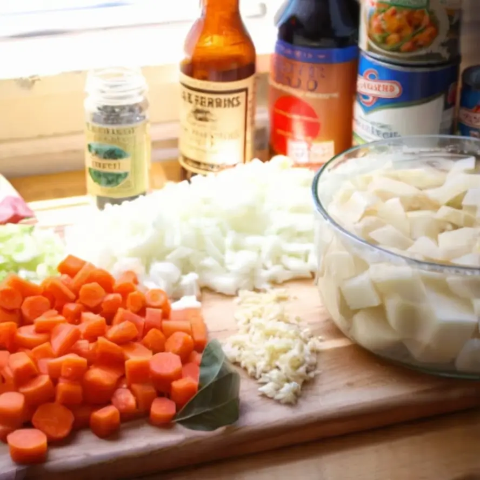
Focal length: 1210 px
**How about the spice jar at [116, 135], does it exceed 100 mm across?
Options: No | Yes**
No

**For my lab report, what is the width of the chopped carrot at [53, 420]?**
2.0 cm

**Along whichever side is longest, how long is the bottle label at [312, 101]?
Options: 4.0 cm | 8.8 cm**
8.8 cm

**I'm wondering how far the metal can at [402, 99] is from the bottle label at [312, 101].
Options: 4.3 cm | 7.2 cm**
7.2 cm

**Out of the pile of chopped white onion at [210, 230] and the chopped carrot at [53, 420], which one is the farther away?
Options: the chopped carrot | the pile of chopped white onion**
the pile of chopped white onion

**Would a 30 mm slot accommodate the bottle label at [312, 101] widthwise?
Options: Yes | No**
No

